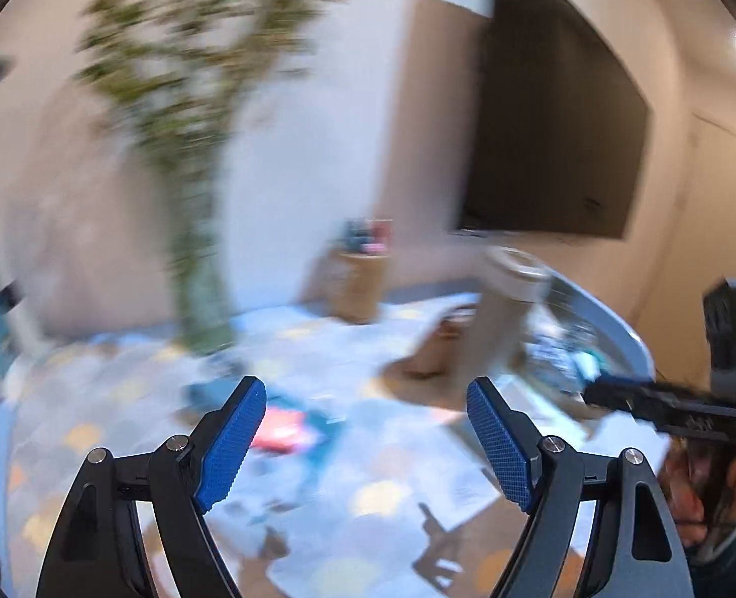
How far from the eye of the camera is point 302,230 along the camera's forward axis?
0.457 m

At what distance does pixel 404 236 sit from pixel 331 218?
147 mm

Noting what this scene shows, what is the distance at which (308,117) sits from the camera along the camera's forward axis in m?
0.362

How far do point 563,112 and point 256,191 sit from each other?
0.574 m

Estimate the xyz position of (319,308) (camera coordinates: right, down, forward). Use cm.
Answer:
(-8.2, 1.6, 51.3)

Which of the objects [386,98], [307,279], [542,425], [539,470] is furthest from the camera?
[307,279]

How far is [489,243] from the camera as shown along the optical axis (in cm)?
66.1

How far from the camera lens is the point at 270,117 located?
33.9 cm

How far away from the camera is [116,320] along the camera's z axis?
376mm

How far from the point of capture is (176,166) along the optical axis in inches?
10.10

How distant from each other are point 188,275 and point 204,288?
1.26 inches

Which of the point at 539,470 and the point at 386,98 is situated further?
the point at 386,98

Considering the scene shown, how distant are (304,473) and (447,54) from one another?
1.999ft

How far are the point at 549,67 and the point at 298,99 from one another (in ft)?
1.459

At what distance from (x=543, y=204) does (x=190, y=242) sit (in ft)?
2.001

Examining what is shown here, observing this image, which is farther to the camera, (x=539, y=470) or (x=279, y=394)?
(x=279, y=394)

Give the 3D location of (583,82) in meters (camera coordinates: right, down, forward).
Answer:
(0.459, -0.455, 0.405)

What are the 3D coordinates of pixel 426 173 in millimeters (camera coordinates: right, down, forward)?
(102, -216, 494)

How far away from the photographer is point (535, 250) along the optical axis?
0.769 m

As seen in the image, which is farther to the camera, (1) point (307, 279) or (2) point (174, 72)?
(1) point (307, 279)

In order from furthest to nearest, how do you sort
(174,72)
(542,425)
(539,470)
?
(542,425) > (174,72) > (539,470)

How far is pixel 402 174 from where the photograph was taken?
18.73 inches

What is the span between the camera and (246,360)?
1.246 ft
